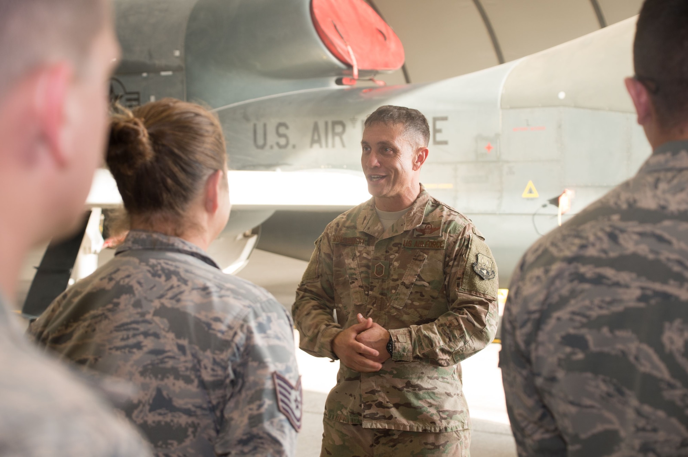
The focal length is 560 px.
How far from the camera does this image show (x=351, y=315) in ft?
6.80

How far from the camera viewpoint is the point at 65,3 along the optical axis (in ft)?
1.60

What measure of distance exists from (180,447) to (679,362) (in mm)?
872

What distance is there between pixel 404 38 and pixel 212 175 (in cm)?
1395

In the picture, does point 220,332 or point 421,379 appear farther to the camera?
point 421,379

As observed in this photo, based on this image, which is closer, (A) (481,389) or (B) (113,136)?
(B) (113,136)

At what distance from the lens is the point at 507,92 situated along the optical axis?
15.6ft

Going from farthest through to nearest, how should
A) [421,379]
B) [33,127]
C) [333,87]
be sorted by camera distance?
[333,87] > [421,379] > [33,127]

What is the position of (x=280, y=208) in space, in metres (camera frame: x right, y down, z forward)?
(-0.61, -0.19, 5.35)

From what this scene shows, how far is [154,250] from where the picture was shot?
1131mm

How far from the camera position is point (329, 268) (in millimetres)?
2162

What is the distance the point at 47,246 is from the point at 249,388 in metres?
4.31

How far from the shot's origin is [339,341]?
1.89 metres

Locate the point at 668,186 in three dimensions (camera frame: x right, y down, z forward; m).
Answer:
(0.54, -0.07, 0.94)

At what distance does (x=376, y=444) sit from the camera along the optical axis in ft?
6.20

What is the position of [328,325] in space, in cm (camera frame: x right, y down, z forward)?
(-6, 34, 200)

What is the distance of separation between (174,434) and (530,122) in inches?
166

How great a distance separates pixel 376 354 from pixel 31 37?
1521mm

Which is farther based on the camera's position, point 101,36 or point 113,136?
point 113,136

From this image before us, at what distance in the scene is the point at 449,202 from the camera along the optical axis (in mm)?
5035

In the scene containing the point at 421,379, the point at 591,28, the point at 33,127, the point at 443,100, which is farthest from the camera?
the point at 591,28

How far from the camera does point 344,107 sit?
559 cm

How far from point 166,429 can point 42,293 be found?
3.78 meters
